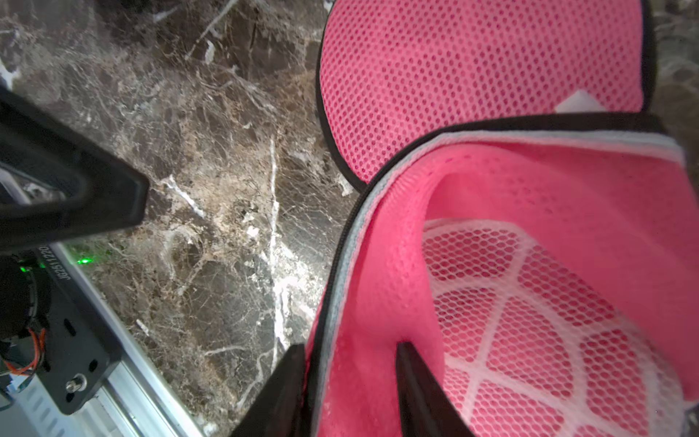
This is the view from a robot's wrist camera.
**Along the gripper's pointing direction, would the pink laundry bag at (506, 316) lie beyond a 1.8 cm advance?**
yes

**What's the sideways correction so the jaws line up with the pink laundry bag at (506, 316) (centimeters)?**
About 8.4 cm right.

